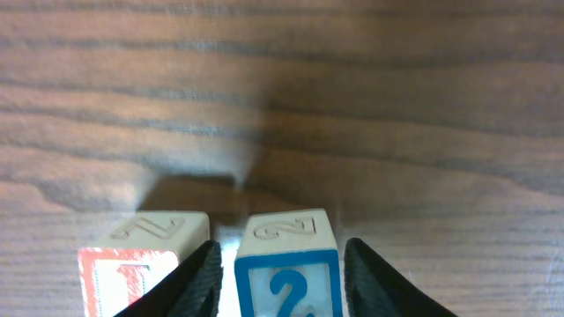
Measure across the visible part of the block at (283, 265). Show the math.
Actual span ≈ 2.8 cm
Edges: (234, 269), (337, 261)
Span in the image = √((337 − 234)² + (269 − 261)²) = 103 px
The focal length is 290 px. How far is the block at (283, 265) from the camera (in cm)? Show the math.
Distance from the camera = focal length × actual span / span in the image = 290 × 2.8 / 103 = 7.9 cm
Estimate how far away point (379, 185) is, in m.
0.10
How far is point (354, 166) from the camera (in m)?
0.10
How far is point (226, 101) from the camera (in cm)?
10.2
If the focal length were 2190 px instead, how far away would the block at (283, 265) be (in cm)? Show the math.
Distance from the camera = focal length × actual span / span in the image = 2190 × 2.8 / 103 = 59.5 cm
